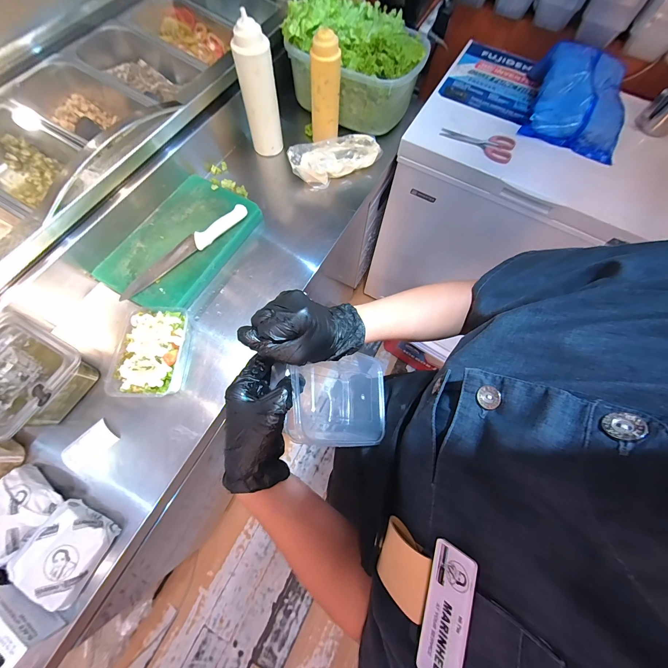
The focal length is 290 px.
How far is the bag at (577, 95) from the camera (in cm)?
73.7
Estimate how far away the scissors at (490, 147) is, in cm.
74.0
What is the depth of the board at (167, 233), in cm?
63.2
